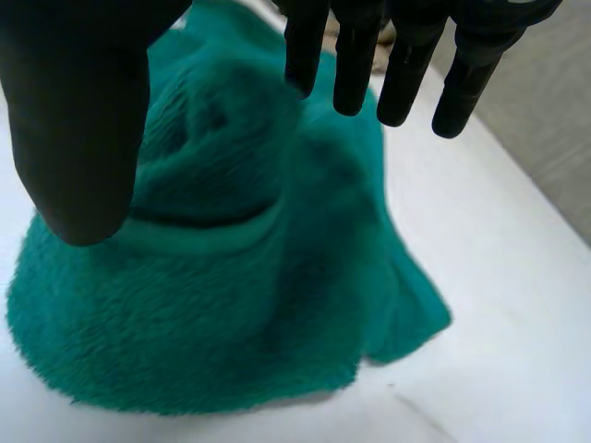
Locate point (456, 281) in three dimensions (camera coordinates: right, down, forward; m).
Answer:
(0.136, 0.052, 0.300)

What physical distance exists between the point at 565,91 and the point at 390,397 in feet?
2.02

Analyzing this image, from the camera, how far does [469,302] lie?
0.952ft

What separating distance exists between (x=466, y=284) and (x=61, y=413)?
0.946 feet

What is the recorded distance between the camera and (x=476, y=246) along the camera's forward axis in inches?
13.92

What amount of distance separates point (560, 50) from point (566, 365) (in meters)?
0.52

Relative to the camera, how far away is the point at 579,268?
471mm

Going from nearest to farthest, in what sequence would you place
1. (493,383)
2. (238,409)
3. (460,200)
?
(238,409) → (493,383) → (460,200)

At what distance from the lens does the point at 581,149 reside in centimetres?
55.9

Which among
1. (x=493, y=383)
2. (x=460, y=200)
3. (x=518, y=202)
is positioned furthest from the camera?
(x=518, y=202)

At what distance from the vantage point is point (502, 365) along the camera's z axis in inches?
10.36

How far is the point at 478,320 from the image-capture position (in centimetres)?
28.2

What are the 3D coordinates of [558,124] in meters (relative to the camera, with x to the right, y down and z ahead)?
(0.431, -0.153, 0.584)

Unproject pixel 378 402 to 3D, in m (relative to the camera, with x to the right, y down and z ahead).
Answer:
(0.046, 0.099, 0.194)

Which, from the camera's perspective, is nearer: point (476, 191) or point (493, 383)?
point (493, 383)

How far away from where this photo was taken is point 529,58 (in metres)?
0.62

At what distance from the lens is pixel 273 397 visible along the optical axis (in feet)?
0.54

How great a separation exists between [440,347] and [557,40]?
609 millimetres

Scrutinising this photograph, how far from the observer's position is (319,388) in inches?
7.04

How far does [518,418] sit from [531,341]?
8.6 cm

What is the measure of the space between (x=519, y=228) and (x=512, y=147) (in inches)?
10.60

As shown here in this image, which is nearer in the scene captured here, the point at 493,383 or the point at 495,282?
the point at 493,383

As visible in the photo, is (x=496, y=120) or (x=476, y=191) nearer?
(x=476, y=191)
